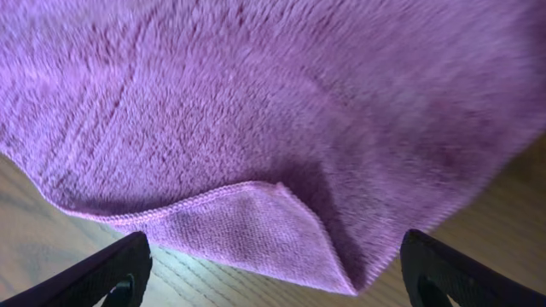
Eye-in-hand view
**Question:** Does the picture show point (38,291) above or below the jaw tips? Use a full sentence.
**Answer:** Point (38,291) appears below the jaw tips in the picture.

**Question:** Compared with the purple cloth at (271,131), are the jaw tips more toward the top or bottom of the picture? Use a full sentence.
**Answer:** The jaw tips are closer to the bottom edge than the purple cloth at (271,131).

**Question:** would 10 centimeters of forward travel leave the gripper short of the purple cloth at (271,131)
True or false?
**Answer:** false

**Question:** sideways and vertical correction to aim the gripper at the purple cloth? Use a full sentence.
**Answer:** Before approaching the purple cloth, the arm must first move 0.0 centimeters to the right and 2.1 centimeters up.

